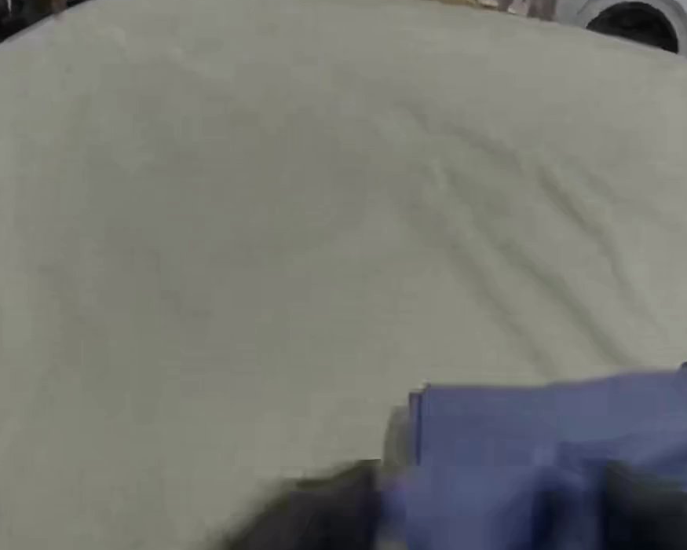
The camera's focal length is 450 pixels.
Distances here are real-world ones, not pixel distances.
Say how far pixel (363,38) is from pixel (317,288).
42.7 centimetres.

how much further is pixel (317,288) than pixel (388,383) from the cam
3.5 centimetres.

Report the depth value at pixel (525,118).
36.1 centimetres.

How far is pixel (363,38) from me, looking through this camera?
51.5 centimetres.

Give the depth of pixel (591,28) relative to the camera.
110.8 centimetres.

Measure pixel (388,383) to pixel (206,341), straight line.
8.0 centimetres.

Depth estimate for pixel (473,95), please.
39.3 centimetres.

